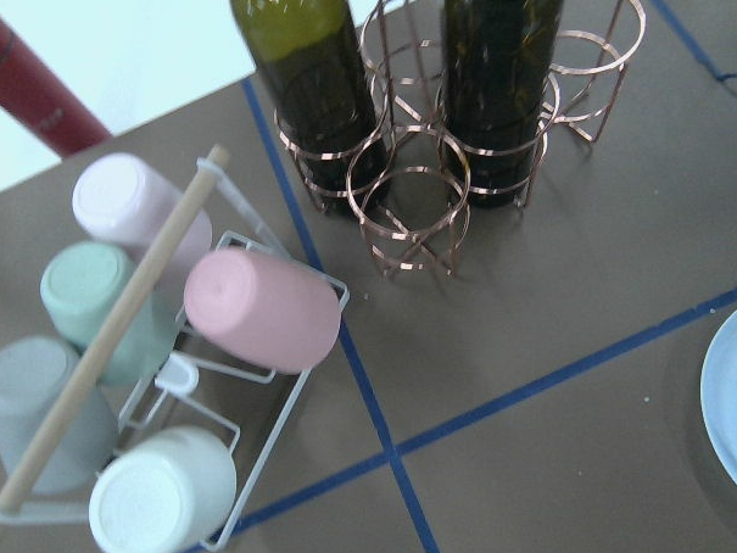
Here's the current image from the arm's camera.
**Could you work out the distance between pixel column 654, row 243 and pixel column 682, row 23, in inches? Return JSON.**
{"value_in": 9.2}

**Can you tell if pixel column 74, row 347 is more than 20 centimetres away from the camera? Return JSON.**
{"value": true}

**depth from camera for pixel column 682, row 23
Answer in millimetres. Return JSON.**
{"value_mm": 542}

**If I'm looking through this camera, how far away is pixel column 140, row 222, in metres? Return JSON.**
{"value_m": 0.378}

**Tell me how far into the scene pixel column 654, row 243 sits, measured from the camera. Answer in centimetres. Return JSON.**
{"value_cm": 47.6}

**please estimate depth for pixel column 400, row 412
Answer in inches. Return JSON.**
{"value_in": 18.2}

